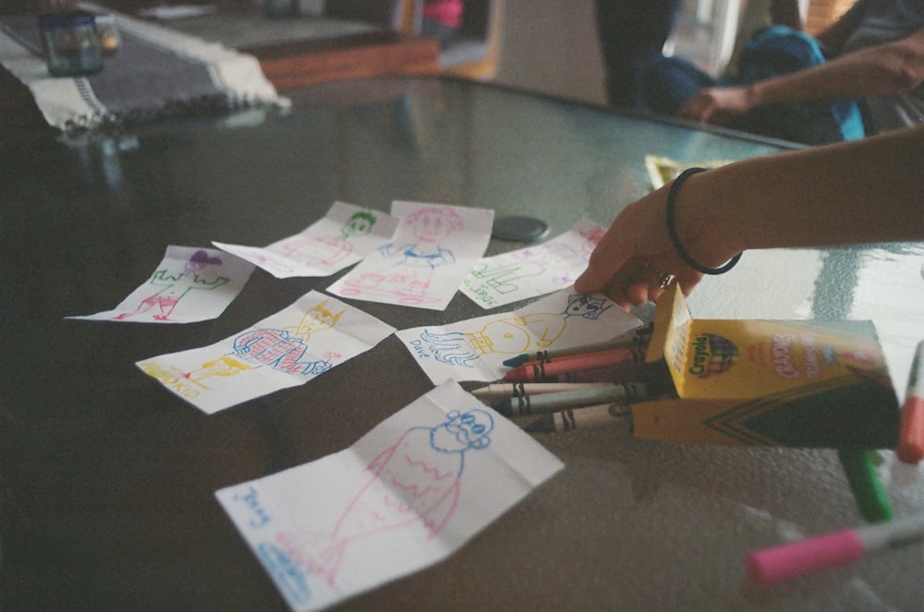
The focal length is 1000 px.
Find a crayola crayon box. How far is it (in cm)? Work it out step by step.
Location: (768, 383)
Edge pixels: (646, 357), (895, 396)
Apparent span = sqrt((895 - 646)**2 + (396 - 357)**2) = 252 px
Real span ~ 10.9 cm
Depth = focal length * real span / apparent span = 1000 * 10.9 / 252 = 43.3 cm
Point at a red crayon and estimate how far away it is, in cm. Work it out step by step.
Location: (574, 364)
Edge pixels: (504, 377), (644, 353)
Apparent span = sqrt((644 - 504)**2 + (377 - 353)**2) = 142 px
Real span ~ 6.7 cm
Depth = focal length * real span / apparent span = 1000 * 6.7 / 142 = 47.2 cm
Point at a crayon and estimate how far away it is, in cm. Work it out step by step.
Location: (594, 347)
Edge pixels: (504, 364), (650, 334)
Apparent span = sqrt((650 - 504)**2 + (364 - 334)**2) = 149 px
Real span ~ 7.3 cm
Depth = focal length * real span / apparent span = 1000 * 7.3 / 149 = 49.0 cm
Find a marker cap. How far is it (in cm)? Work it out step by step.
Location: (804, 557)
Edge pixels: (747, 570), (862, 543)
Apparent span = sqrt((862 - 747)**2 + (570 - 543)**2) = 118 px
Real span ~ 4.4 cm
Depth = focal length * real span / apparent span = 1000 * 4.4 / 118 = 37.3 cm
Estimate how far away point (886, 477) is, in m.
0.413
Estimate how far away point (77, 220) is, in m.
0.662
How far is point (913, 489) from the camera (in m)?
0.406
